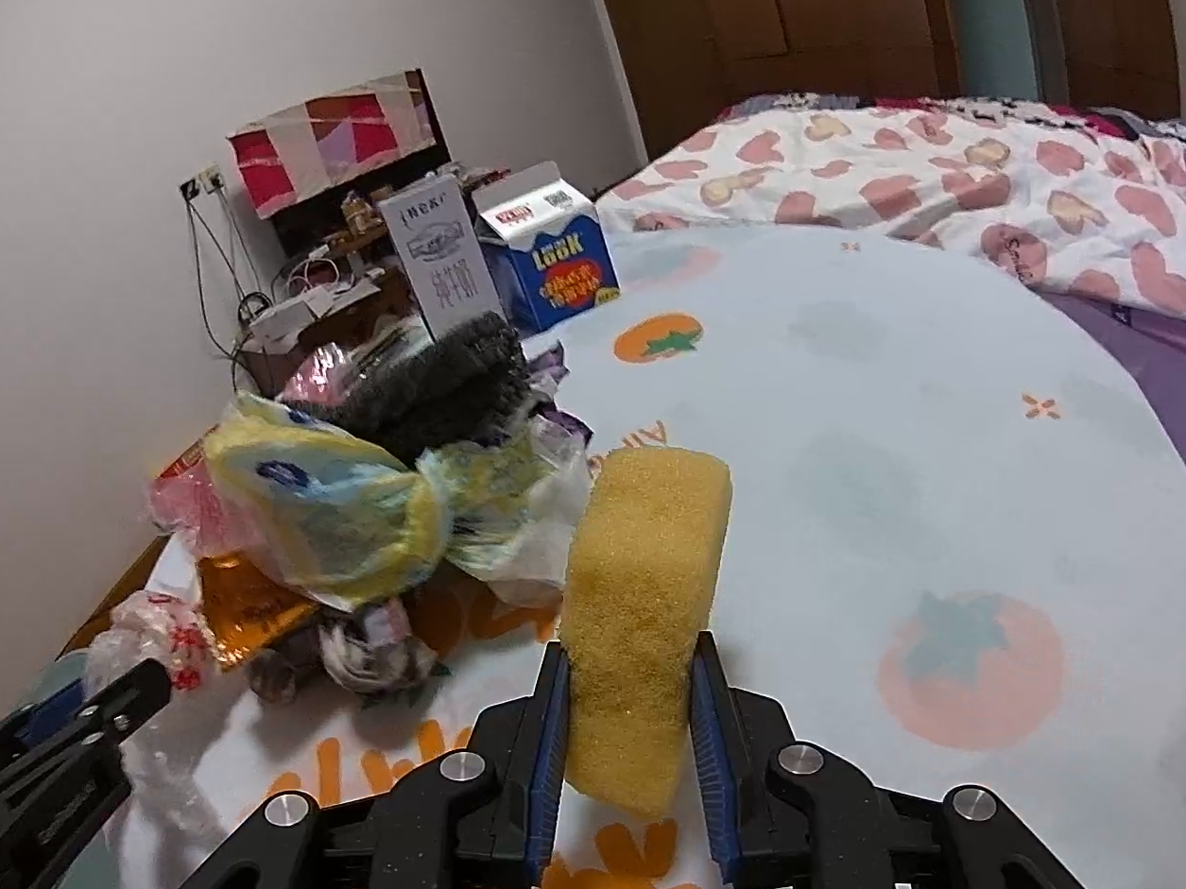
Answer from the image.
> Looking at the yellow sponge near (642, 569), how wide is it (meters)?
0.027 m
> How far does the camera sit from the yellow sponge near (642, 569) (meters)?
0.113 m
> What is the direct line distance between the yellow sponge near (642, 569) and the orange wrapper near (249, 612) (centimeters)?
15.0 cm
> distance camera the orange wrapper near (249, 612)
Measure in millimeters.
173 mm
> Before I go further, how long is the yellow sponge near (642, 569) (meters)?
0.077 m
